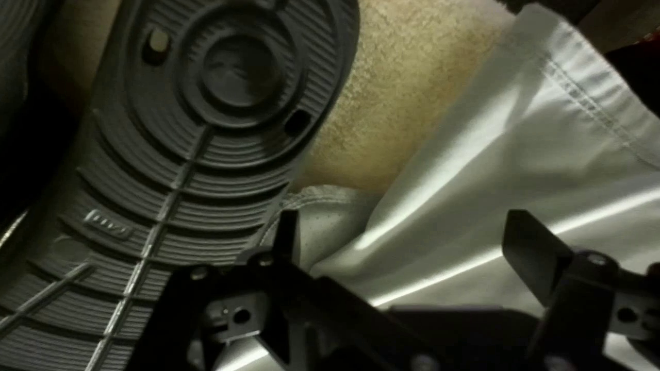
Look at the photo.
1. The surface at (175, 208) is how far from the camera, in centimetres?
approximately 15.2 cm
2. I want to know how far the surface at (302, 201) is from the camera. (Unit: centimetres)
approximately 18.1 cm
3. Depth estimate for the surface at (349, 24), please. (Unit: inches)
approximately 5.5 in
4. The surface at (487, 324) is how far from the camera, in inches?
approximately 3.6 in
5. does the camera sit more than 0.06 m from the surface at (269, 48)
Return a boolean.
true
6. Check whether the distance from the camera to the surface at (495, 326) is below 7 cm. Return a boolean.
false
